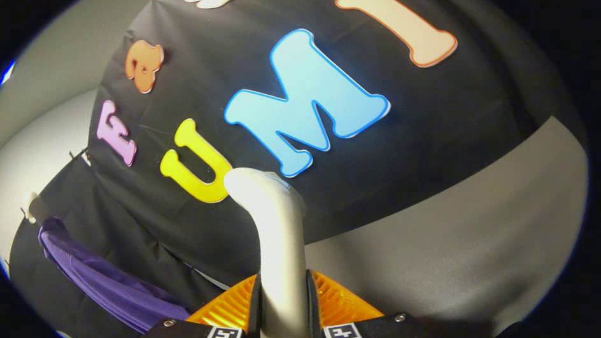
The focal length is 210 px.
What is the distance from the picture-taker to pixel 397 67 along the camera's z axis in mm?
364

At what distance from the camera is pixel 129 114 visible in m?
0.622

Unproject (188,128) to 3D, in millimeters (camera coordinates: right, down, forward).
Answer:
(-360, -160, 599)

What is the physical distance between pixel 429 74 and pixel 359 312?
0.489 m

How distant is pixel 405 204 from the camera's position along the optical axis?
526mm

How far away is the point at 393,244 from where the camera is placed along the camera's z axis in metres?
0.212

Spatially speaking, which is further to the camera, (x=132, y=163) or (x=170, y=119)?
(x=132, y=163)

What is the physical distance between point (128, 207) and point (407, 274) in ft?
4.019

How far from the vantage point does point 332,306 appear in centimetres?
8.2

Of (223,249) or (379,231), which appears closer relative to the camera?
(379,231)

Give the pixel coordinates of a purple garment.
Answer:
(104, 279)

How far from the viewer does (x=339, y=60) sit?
395mm

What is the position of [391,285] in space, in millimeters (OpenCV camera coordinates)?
(99, 135, 169)

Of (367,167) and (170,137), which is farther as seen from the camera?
(170,137)

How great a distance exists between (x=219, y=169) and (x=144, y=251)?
764 millimetres

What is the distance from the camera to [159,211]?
0.802m

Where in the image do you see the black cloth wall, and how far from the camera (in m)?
[440, 139], 0.412 m

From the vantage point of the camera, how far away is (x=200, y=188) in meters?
0.711

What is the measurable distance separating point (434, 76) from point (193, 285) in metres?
1.255

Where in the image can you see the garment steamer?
(277, 253)
